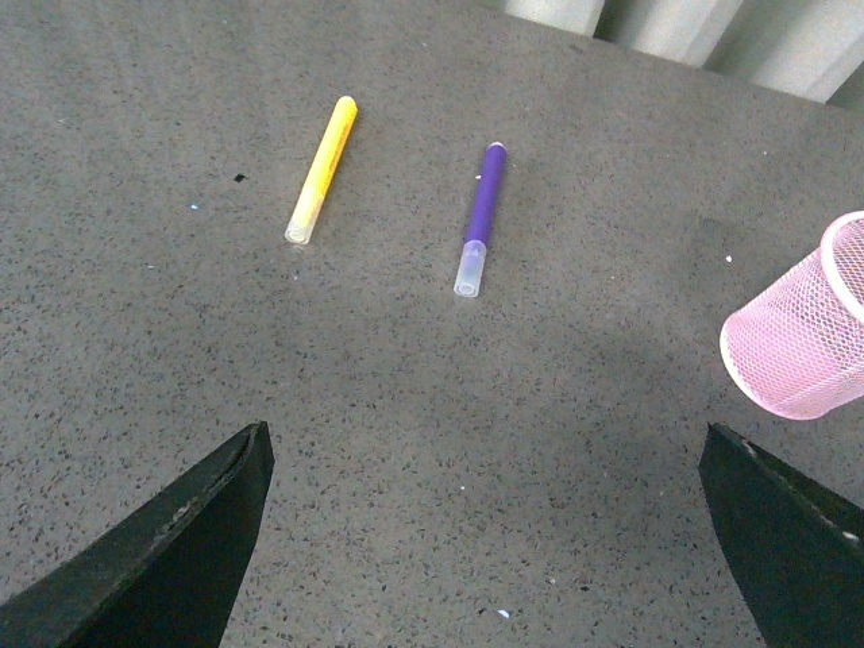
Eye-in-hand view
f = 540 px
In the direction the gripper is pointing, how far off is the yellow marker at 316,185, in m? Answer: 0.280 m
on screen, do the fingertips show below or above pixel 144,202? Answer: below
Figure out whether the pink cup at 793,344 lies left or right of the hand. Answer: right
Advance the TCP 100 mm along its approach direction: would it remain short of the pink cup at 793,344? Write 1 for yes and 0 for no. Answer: 1
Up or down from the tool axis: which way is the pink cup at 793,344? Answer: down
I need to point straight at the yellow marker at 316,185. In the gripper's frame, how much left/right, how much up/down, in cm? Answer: 8.5 cm to the left, 2.5 cm down
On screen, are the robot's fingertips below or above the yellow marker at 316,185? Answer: below
